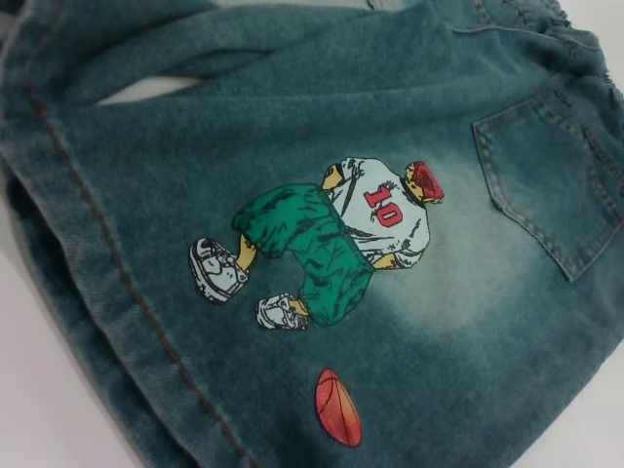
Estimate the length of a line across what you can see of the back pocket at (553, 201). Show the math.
Real size ≈ 12.4 cm
Edge pixels: (512, 107), (584, 270)
Size in pixels = √((584 − 512)² + (270 − 107)²) = 178 px
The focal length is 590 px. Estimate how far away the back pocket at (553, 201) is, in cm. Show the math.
Distance = focal length × real size ÷ size in pixels = 590 × 12.4 ÷ 178 = 41.1 cm
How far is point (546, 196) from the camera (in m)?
0.390
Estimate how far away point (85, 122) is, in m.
0.196
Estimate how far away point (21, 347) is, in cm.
16.9
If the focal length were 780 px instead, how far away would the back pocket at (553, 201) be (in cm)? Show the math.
Distance = focal length × real size ÷ size in pixels = 780 × 12.4 ÷ 178 = 54.3 cm
